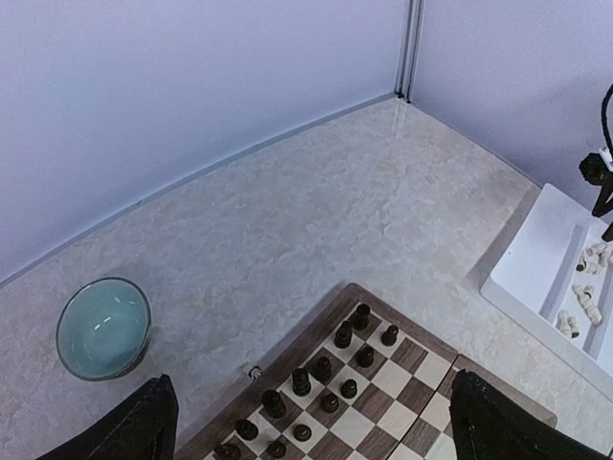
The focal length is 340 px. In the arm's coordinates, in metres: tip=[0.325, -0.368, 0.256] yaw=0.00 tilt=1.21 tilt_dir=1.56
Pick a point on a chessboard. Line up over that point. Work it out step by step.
Chessboard: pixel (374, 385)
Spot straight below the gripper: (312, 459)
Error right in the image ≈ 0.060 m
Error up in the image ≈ 0.066 m
Image right, in the arm's axes = (cos(yaw), sin(yaw)) = (cos(0.00), sin(0.00)) = (1.000, 0.000)
Image up, in the arm's axes = (-sin(yaw), cos(yaw)) = (0.000, 1.000)
Move = error right × image right + error up × image up = 0.060 × (1.000, 0.000) + 0.066 × (0.000, 1.000) = (0.060, 0.066) m
New position = tip + move = (0.325, -0.368) + (0.060, 0.066) = (0.385, -0.302) m
Distance to move = √(0.060² + 0.066²) = 0.089 m
Lined up already (within 0.02 m)? 0.089 ≥ 0.02, so no
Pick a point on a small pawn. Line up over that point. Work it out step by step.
Small pawn: pixel (388, 337)
Spot straight below the gripper: (312, 459)
Error right in the image ≈ 0.077 m
Error up in the image ≈ 0.110 m
Image right, in the arm's axes = (cos(yaw), sin(yaw)) = (cos(0.00), sin(0.00)) = (1.000, 0.000)
Image up, in the arm's axes = (-sin(yaw), cos(yaw)) = (0.000, 1.000)
Move = error right × image right + error up × image up = 0.077 × (1.000, 0.000) + 0.110 × (0.000, 1.000) = (0.077, 0.110) m
New position = tip + move = (0.325, -0.368) + (0.077, 0.110) = (0.402, -0.258) m
Distance to move = √(0.077² + 0.110²) = 0.134 m
Lined up already (within 0.02 m)? 0.134 ≥ 0.02, so no
